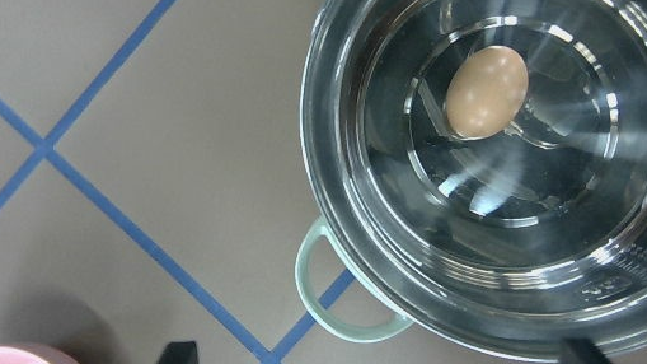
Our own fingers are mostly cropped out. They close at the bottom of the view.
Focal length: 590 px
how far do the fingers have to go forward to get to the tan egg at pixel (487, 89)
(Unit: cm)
19.1
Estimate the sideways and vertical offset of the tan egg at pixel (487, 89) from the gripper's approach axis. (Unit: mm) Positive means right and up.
80, 68
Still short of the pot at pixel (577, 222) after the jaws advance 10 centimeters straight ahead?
yes
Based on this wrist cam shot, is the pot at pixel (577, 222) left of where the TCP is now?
no
